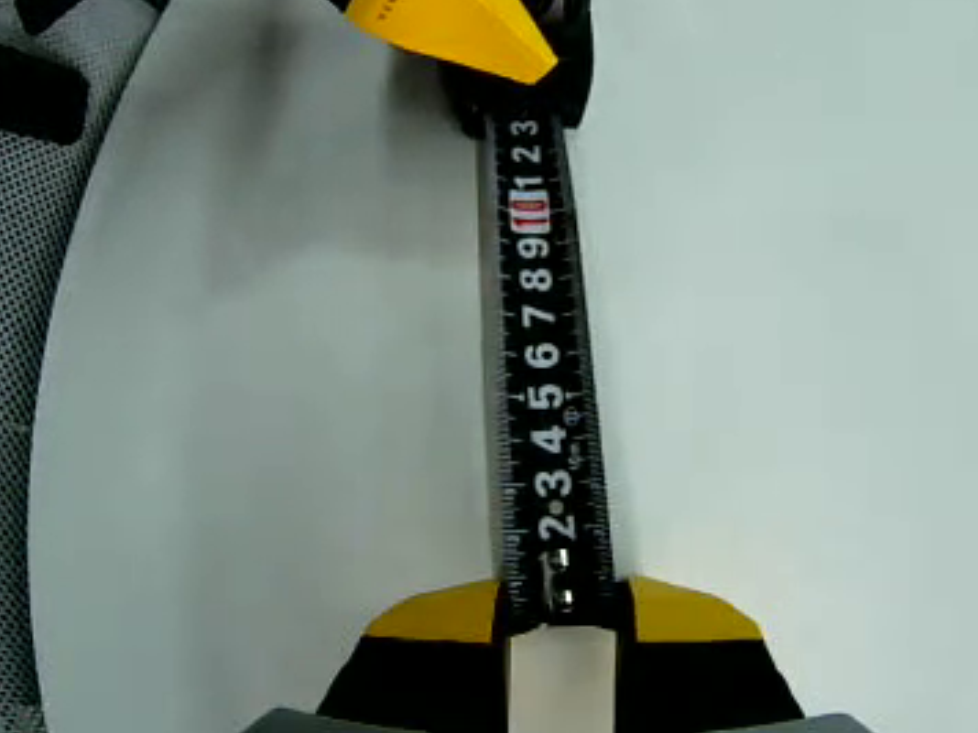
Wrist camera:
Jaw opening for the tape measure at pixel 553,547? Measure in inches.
0.8in

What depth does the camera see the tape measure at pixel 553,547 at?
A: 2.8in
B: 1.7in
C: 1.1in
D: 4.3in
D

